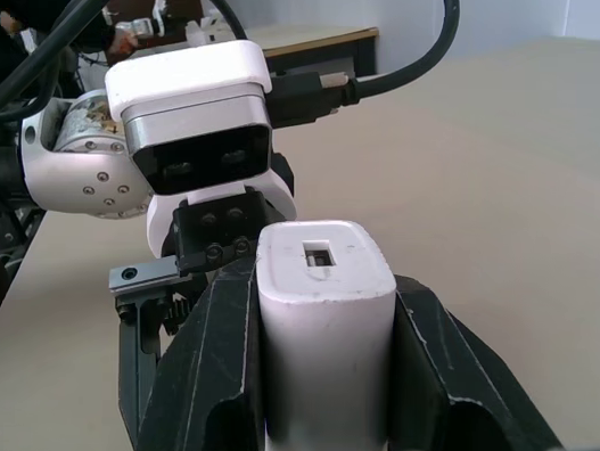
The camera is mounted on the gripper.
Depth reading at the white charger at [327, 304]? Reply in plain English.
Relative to the camera, the white charger at [327, 304] sits at a depth of 6.7 centimetres.
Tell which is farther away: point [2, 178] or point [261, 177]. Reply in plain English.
Of point [2, 178] and point [261, 177], the one sitting further away is point [2, 178].
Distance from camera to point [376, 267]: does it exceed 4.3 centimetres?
Yes
